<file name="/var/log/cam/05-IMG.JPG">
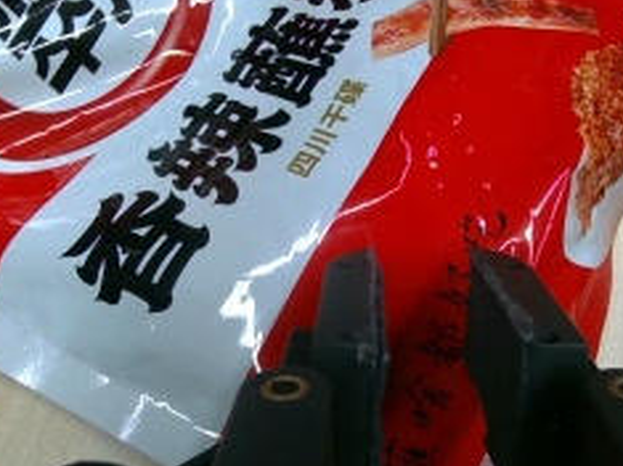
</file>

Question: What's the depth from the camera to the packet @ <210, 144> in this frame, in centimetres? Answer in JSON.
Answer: {"value_cm": 13.3}

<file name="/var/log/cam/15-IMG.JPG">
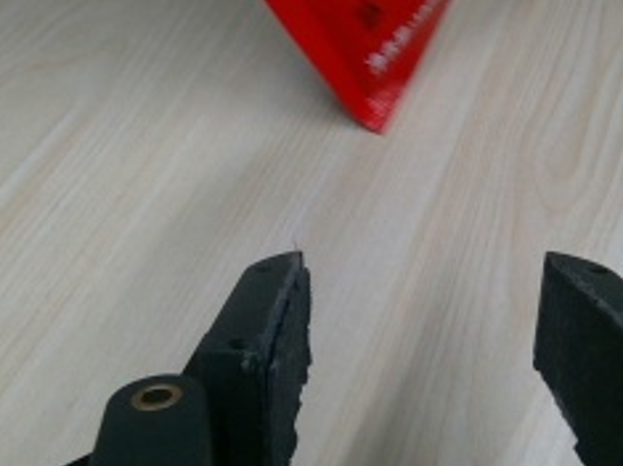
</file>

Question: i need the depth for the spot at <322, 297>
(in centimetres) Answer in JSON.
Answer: {"value_cm": 16.3}

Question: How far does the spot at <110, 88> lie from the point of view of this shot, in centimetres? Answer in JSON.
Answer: {"value_cm": 20.7}

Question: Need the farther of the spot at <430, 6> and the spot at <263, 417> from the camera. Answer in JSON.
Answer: {"value": "spot at <430, 6>"}

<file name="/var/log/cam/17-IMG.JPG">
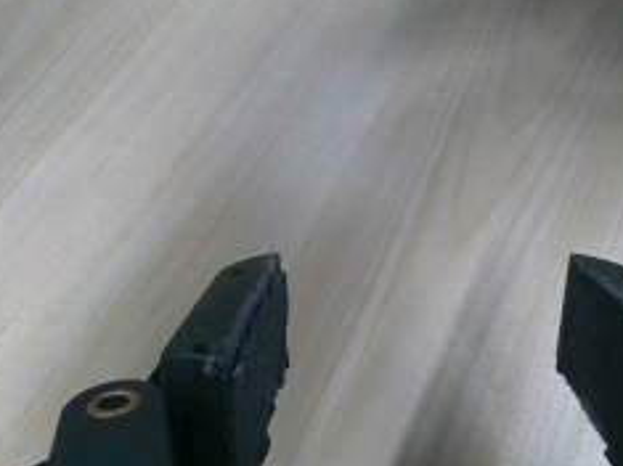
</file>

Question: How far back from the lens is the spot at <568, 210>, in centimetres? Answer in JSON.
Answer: {"value_cm": 15.3}

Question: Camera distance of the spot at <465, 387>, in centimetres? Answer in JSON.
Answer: {"value_cm": 13.3}

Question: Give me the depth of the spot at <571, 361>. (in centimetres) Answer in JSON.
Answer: {"value_cm": 9.3}

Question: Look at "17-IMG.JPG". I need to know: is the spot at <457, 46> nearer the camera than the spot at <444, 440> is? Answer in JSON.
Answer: {"value": false}

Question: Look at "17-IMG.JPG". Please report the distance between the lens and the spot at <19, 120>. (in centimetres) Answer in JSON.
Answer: {"value_cm": 18.5}

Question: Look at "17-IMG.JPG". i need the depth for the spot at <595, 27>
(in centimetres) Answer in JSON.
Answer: {"value_cm": 18.4}

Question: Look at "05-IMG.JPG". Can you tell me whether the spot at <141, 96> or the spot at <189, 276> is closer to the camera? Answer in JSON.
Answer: {"value": "spot at <189, 276>"}

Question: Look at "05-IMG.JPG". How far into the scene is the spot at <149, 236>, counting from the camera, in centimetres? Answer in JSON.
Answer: {"value_cm": 12.6}

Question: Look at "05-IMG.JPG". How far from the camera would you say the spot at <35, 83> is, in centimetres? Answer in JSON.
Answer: {"value_cm": 14.5}

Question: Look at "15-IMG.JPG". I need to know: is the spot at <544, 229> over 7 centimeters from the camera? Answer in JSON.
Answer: {"value": true}

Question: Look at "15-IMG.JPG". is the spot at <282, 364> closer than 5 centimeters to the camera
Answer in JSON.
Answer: {"value": false}

